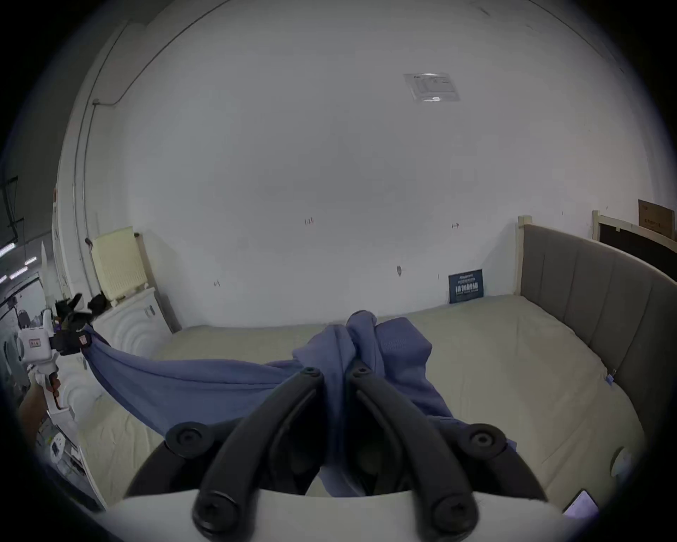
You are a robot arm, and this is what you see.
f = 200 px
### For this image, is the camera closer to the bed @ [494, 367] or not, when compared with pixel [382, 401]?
No.

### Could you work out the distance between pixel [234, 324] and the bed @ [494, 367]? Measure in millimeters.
1253

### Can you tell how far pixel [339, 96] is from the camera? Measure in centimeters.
63.2

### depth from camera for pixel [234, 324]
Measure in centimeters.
107.7

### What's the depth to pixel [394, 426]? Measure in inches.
2.0

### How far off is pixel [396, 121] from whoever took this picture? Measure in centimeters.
63.5

